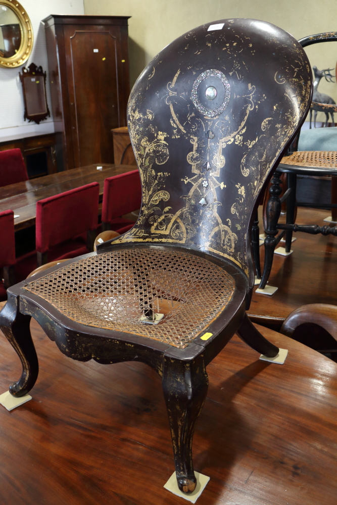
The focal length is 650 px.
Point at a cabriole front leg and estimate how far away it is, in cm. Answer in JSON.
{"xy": [184, 412], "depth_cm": 110.7}
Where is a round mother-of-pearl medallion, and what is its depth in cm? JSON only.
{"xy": [210, 93], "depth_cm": 147.9}
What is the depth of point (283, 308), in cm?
182.5
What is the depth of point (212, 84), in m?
1.473
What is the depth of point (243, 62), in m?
1.427
